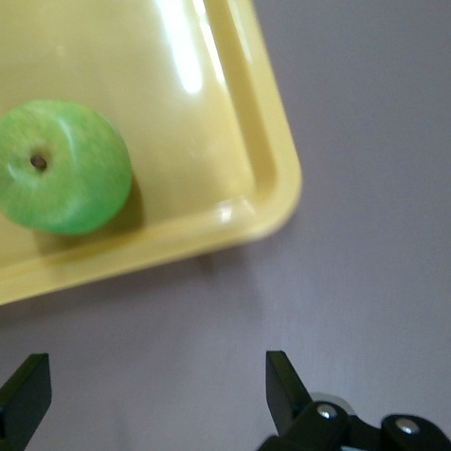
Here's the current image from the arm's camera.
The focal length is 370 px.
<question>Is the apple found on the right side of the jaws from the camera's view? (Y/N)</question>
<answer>N</answer>
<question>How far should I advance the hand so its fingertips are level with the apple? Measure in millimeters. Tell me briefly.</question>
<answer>The apple: 32 mm.</answer>
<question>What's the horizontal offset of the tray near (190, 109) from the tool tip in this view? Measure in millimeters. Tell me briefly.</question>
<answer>18 mm right, more or less.</answer>
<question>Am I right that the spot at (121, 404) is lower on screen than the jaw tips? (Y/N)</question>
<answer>Y.</answer>
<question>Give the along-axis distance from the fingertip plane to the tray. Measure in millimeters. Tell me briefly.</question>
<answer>The tray is 106 mm ahead.</answer>
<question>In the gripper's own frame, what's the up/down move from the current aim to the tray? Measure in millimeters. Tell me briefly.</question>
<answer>129 mm up in the tool frame.</answer>
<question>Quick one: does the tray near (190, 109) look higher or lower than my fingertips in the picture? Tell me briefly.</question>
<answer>The tray near (190, 109) is higher in the picture.</answer>
